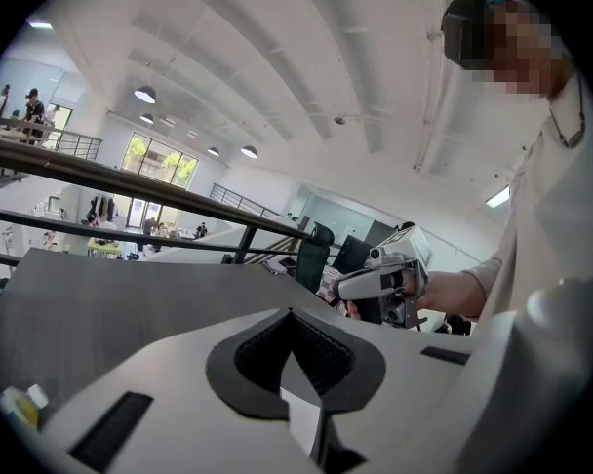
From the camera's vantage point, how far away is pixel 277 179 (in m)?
4.72

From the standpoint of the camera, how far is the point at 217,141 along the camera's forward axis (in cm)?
509.0

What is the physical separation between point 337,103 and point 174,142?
19.978ft

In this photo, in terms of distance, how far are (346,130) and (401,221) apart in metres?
2.51

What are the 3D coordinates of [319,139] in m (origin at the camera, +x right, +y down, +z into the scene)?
(0.661, -2.744, 3.703)

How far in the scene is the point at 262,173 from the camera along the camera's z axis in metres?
5.00

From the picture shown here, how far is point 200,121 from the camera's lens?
3.91 m

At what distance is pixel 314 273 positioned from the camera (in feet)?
4.31

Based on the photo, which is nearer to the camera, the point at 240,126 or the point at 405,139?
the point at 405,139

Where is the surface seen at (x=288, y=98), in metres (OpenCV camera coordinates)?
(-0.164, -3.081, 2.560)

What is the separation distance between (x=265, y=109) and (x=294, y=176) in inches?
81.02

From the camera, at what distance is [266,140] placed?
4545 millimetres

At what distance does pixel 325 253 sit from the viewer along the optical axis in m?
1.40

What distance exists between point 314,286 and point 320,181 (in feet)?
11.17

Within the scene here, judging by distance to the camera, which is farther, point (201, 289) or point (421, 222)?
point (421, 222)

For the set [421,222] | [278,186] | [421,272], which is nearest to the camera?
[421,272]

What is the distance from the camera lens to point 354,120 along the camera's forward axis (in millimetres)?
2501

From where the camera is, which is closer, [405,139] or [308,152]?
[405,139]

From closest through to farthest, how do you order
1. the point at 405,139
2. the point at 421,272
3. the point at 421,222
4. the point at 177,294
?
the point at 421,272 < the point at 177,294 < the point at 405,139 < the point at 421,222

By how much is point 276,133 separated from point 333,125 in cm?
185.2

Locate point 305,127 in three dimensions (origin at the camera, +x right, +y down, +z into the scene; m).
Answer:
(0.261, -2.909, 3.368)

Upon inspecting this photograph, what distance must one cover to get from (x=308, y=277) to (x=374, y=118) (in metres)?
3.02

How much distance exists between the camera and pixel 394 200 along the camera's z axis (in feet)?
10.12
